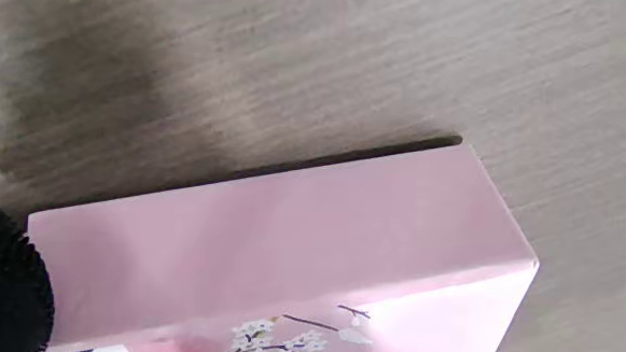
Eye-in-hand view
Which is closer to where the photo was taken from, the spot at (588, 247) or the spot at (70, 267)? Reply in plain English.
It's the spot at (70, 267).
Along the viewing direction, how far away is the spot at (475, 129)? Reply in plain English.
The spot at (475, 129) sits about 0.122 m away.
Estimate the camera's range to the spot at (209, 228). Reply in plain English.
I'd say 0.104 m.
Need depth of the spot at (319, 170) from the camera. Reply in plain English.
I'd say 0.113 m.
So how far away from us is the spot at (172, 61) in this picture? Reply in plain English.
Around 0.095 m.
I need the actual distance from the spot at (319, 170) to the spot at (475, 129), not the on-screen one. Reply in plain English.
Best guess: 0.033 m.
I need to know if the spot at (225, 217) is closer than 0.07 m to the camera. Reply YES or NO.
NO
